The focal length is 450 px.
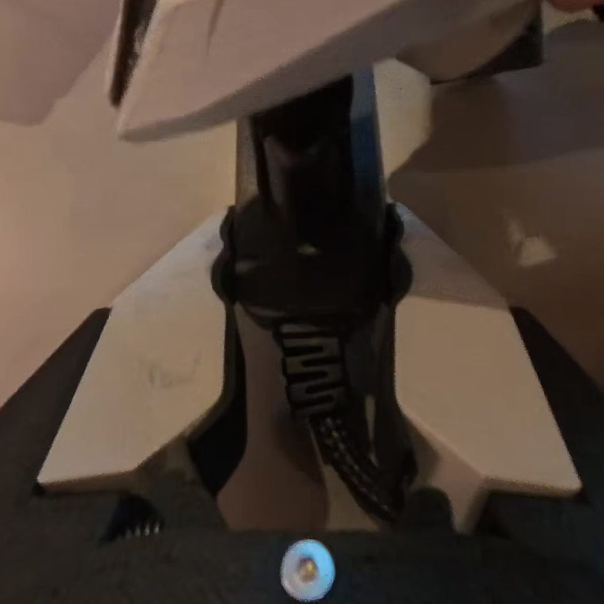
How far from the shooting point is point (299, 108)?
8.6cm

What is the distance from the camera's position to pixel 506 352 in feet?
0.273

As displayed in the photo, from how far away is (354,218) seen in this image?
0.111 m

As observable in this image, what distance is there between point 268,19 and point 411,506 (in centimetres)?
6.5

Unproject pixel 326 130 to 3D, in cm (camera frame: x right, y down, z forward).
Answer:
(0.5, -3.6, 9.2)

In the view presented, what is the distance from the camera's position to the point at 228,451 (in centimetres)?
7.8

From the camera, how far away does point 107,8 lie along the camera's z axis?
0.178 metres

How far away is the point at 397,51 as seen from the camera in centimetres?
5.7

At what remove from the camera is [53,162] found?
0.171 metres

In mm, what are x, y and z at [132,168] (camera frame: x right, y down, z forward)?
(-63, -51, 166)

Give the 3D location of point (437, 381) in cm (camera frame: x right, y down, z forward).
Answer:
(2.3, 1.3, 7.8)

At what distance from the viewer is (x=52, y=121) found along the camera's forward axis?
17.4 cm

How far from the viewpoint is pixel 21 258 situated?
16.7 centimetres
